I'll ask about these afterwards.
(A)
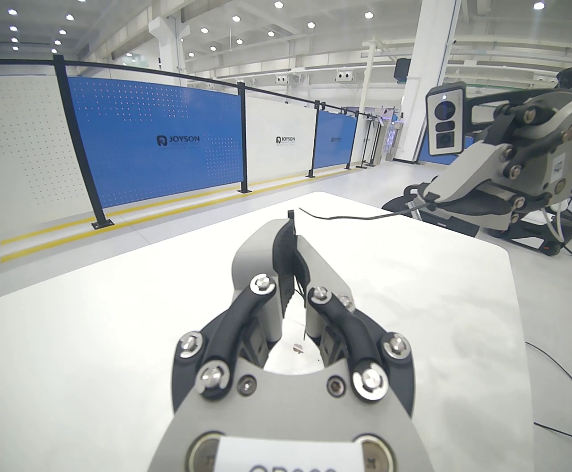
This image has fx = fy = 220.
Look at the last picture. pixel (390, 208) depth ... 1.1m
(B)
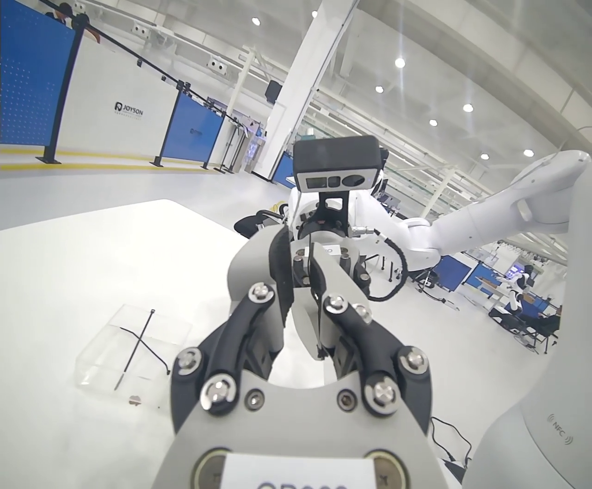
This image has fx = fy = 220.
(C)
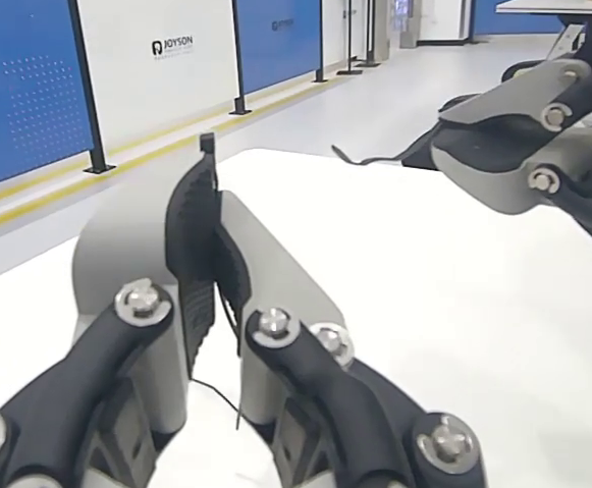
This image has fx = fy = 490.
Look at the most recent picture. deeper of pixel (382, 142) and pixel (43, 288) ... Pixel (382, 142)
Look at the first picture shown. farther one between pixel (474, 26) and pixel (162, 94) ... Pixel (474, 26)
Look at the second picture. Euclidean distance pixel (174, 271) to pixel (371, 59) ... 5.9m
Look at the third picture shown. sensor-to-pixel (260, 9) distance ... 3.3m
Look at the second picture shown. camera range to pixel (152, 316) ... 0.3m
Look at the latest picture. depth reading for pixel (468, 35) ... 5.2m
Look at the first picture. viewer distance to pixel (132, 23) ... 5.0m
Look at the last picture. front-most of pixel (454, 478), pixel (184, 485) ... Pixel (454, 478)
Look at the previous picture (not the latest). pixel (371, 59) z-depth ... 4.5m
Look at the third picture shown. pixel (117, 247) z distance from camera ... 0.1m
